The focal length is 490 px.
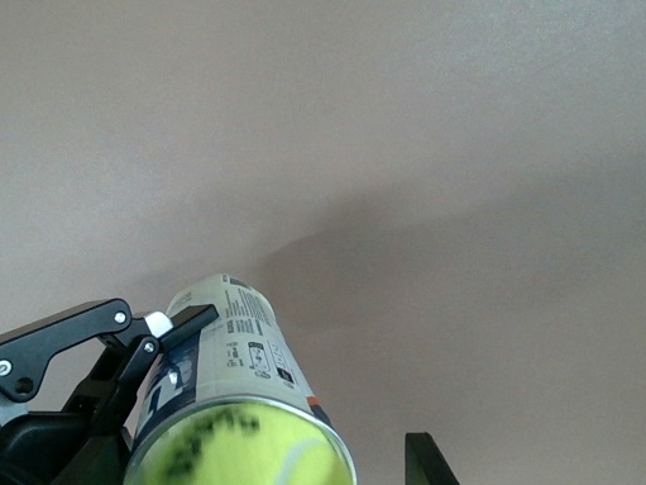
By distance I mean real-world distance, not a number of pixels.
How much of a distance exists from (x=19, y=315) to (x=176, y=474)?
1.174ft

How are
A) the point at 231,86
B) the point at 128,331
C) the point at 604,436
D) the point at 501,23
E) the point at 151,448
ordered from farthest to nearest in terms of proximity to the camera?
the point at 604,436 > the point at 231,86 > the point at 501,23 > the point at 128,331 > the point at 151,448

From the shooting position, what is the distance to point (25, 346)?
0.16m

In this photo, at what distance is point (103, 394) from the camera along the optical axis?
184 millimetres

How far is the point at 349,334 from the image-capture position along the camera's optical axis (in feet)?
1.26

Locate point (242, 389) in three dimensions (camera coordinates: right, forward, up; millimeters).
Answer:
(-25, 147, -45)

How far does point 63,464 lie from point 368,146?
0.26 metres

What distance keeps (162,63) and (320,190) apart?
0.14 meters

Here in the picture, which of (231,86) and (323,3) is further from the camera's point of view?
(231,86)

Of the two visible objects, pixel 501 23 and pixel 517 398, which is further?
pixel 517 398

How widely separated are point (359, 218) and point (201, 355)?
0.20 meters

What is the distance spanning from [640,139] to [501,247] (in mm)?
106

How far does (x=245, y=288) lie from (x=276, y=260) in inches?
4.21

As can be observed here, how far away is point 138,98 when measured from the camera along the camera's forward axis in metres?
0.36

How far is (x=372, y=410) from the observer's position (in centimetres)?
39.5

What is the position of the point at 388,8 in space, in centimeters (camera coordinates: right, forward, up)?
(4.2, 32.2, 15.0)

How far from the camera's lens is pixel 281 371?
169mm

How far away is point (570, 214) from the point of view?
1.112ft

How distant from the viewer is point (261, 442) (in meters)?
0.14

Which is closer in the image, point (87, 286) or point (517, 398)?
point (517, 398)

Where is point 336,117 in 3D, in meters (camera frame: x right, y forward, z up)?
(0.009, 0.344, 0.086)

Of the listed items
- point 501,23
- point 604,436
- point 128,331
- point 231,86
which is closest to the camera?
point 128,331

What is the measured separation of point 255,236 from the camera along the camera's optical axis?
37.4 cm
